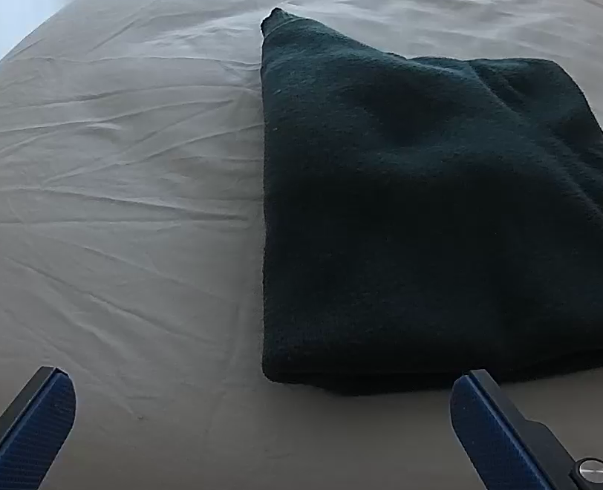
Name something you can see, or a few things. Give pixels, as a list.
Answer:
- dark green garment (439, 216)
- bed (98, 238)

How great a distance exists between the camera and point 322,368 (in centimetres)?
19.9

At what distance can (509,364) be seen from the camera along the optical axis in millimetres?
202

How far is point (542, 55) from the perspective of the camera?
488mm

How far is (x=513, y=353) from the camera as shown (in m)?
0.204

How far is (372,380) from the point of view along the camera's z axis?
20.1 cm
